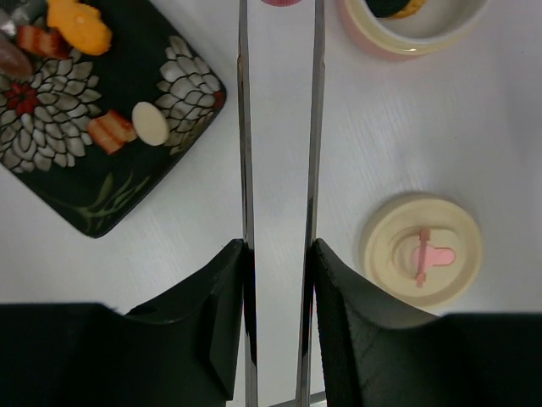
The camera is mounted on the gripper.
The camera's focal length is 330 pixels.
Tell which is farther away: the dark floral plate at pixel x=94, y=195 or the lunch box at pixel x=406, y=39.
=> The dark floral plate
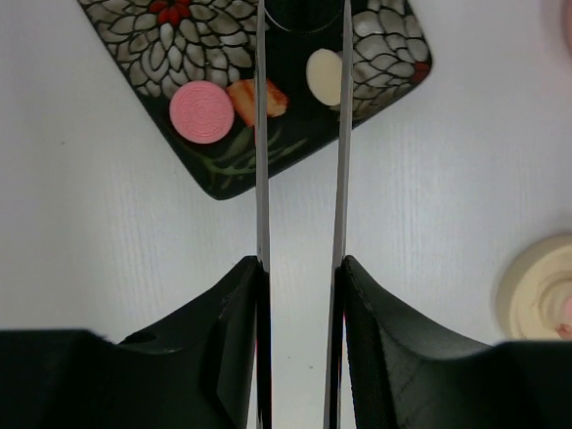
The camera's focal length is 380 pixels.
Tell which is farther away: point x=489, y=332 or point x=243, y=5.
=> Point x=489, y=332
